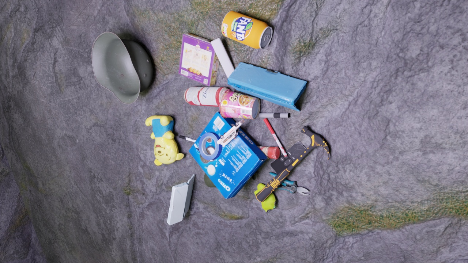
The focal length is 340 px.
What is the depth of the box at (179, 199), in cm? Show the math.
Edge pixels: (194, 174), (168, 224)
Actual size ≈ 23.0 cm
Apparent size = √((194 - 168)² + (224 - 174)²) = 56 px
Distance = focal length · actual size / apparent size = 340 · 23.0 / 56 = 139.6 cm
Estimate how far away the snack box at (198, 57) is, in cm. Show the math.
Edge pixels: (199, 36), (199, 82)
Actual size ≈ 15.9 cm
Apparent size = 82 - 36 = 46 px
Distance = focal length · actual size / apparent size = 340 · 15.9 / 46 = 117.5 cm
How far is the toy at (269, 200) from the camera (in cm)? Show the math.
Edge pixels: (258, 183), (272, 209)
Actual size ≈ 10.4 cm
Apparent size = √((272 - 258)² + (209 - 183)²) = 30 px
Distance = focal length · actual size / apparent size = 340 · 10.4 / 30 = 117.9 cm
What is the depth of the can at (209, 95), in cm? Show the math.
Edge pixels: (186, 89), (229, 90)
Actual size ≈ 15.1 cm
Apparent size = √((229 - 186)² + (90 - 89)²) = 43 px
Distance = focal length · actual size / apparent size = 340 · 15.1 / 43 = 119.4 cm
